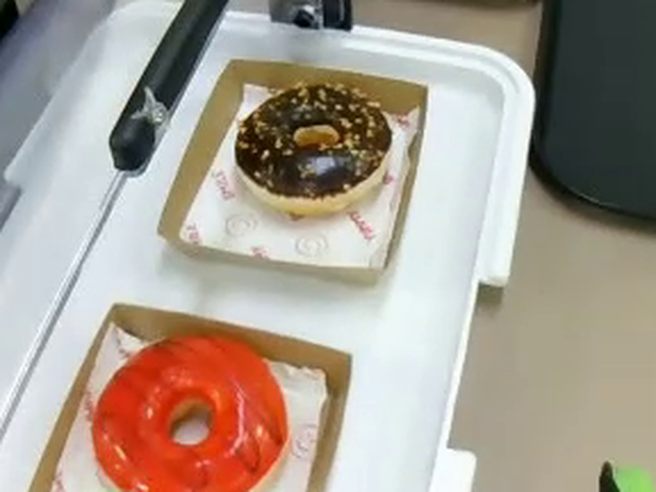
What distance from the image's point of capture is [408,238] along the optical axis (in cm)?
47.5

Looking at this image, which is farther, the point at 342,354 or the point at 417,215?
the point at 417,215

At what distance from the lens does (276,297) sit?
1.500ft

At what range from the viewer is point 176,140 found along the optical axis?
52.4cm

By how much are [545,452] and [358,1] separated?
14.35 inches

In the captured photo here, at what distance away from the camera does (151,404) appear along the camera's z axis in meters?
0.379

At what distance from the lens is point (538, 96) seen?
534 millimetres

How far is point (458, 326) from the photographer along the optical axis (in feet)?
1.445

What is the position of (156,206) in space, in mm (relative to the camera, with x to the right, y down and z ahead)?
(-105, -24, 496)

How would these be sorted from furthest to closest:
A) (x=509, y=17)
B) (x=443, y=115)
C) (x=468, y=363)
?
1. (x=509, y=17)
2. (x=443, y=115)
3. (x=468, y=363)

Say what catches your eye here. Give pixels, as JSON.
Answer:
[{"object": "raised lid", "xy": [12, 171]}]

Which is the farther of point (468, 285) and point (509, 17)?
point (509, 17)

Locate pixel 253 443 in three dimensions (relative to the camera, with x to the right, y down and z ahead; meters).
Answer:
(-0.034, 0.090, 0.371)

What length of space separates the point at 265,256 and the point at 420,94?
0.499ft

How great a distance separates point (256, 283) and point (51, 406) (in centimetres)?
13.3

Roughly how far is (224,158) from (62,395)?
0.177m

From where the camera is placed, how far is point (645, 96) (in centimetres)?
54.4

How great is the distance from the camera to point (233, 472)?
36.4 cm
